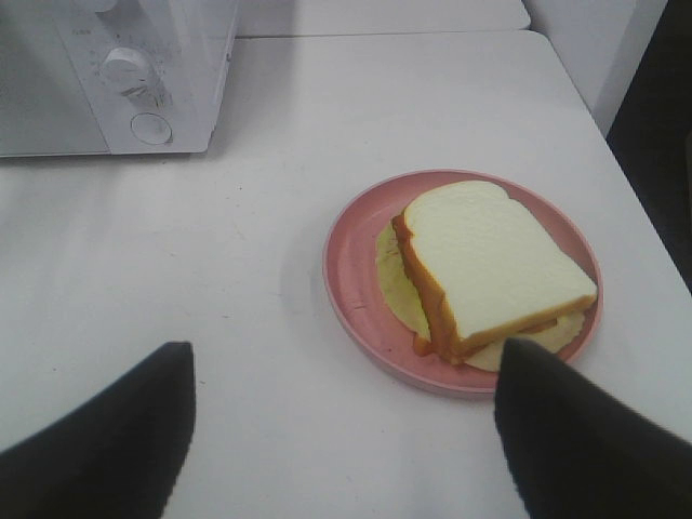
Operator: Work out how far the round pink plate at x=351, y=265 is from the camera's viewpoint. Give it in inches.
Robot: 18
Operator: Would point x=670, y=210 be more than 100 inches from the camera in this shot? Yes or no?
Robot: No.
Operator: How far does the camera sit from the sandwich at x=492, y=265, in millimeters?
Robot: 388
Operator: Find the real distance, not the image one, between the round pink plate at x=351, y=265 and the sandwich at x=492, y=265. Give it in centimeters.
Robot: 12
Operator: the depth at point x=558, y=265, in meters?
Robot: 0.39
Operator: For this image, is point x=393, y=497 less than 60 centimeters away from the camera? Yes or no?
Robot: Yes.
